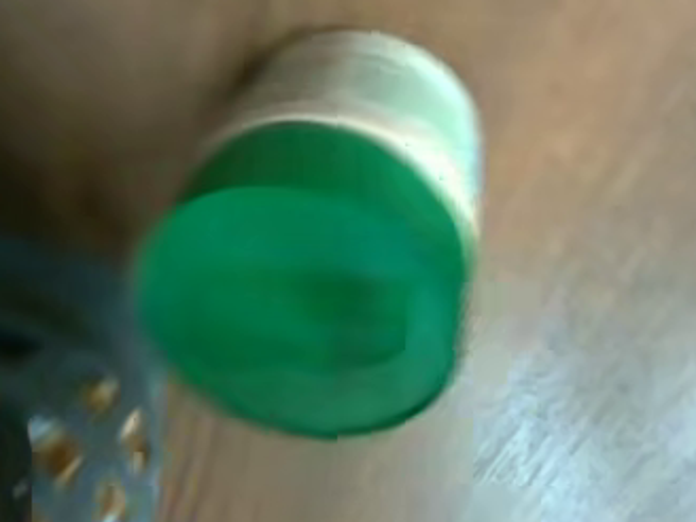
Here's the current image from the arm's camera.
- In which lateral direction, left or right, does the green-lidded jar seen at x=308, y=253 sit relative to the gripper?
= left
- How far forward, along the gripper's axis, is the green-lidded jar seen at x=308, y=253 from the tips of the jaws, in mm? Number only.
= 36
